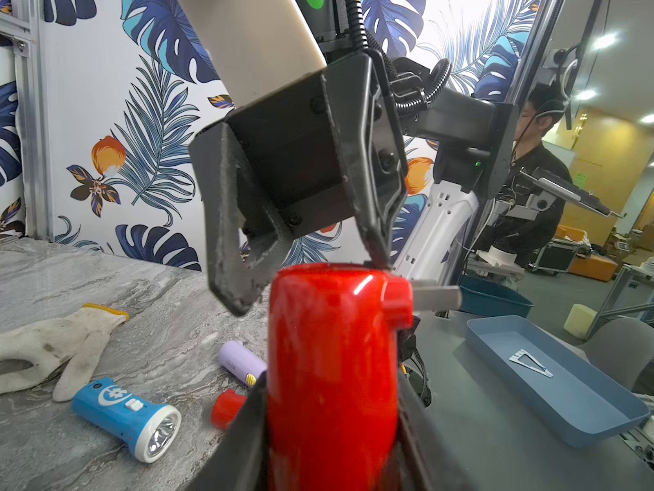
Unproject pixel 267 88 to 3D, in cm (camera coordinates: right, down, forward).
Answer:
(-3.0, -7.4, 13.5)

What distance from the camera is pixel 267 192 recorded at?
0.15 m

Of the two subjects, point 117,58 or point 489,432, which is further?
point 117,58

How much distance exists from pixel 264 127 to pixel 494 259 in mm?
1264

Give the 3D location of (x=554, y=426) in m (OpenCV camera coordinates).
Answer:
(0.374, 0.277, 0.452)

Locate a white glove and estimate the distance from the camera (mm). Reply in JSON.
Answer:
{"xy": [41, 345], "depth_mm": 360}

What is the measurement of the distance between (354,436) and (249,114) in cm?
12.8

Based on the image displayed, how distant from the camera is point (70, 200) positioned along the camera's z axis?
2.237 feet

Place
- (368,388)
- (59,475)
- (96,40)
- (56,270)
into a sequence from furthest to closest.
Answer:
(96,40), (56,270), (59,475), (368,388)

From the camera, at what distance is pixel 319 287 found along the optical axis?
6.7cm

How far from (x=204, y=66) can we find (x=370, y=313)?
0.70 meters

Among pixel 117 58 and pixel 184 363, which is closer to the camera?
pixel 184 363

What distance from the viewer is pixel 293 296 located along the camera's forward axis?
0.07m

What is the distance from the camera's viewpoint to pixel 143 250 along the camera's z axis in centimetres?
72.7

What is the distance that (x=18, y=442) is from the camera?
0.955 feet

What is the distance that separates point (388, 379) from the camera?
2.75 inches

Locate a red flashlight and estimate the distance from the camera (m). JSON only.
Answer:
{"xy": [329, 340], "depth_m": 0.065}

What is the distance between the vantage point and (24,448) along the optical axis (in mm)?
288

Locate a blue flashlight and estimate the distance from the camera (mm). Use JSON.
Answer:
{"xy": [126, 414], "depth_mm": 304}

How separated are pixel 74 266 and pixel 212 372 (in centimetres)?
38.3

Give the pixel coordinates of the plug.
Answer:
(436, 295)
